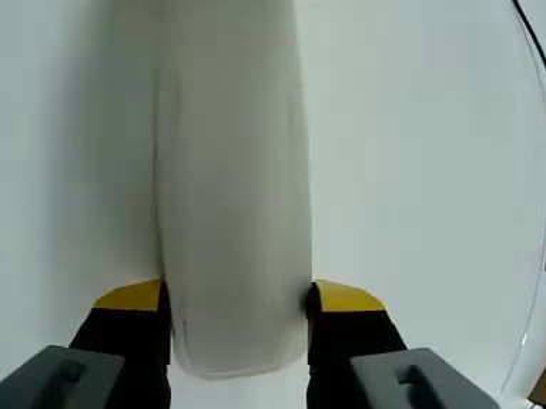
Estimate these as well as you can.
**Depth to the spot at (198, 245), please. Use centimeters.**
9.3 centimeters or so.

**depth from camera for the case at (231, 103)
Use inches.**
It's about 3.5 inches away.

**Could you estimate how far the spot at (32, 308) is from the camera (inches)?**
Around 4.1 inches.

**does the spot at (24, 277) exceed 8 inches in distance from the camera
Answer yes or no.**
No

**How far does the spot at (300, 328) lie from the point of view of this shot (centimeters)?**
Roughly 10.6 centimeters from the viewpoint.

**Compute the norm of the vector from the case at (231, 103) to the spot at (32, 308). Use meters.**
0.135 meters

